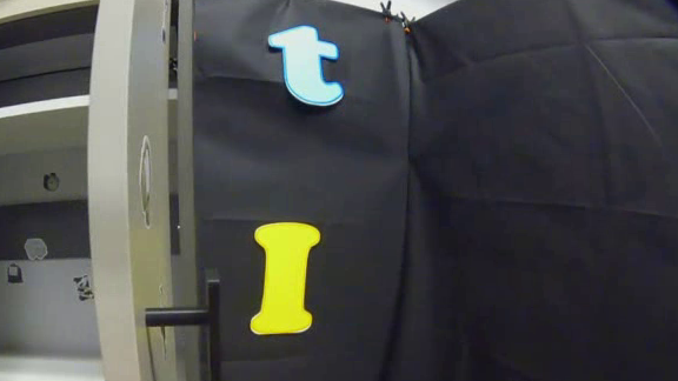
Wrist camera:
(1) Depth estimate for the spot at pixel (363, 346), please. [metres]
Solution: The camera is 1.017 m from the spot at pixel (363, 346).
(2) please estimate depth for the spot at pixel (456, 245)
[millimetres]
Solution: I'd estimate 935 mm.
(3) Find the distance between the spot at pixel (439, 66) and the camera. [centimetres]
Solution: About 101.6 cm.
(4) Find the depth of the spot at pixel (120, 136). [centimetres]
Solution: About 11.8 cm from the camera.
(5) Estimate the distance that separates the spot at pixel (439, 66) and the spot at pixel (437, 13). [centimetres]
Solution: ~20.8 cm
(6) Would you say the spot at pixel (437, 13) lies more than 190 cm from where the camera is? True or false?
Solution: False
